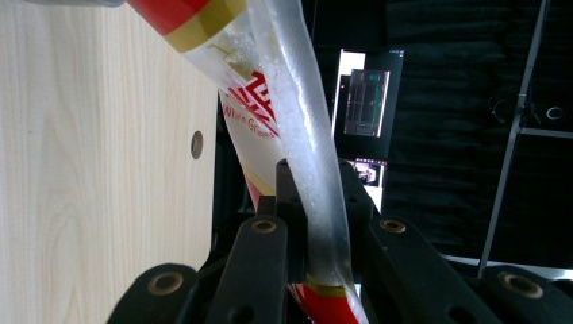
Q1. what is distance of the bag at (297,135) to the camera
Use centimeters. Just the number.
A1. 7.2

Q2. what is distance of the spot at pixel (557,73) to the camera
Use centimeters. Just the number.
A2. 180.6

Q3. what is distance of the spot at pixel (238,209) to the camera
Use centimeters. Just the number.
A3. 154.5

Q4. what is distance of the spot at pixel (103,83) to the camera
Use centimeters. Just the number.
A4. 27.8

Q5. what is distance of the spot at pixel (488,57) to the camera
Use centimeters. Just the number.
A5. 184.6

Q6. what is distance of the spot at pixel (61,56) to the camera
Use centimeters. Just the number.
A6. 23.1

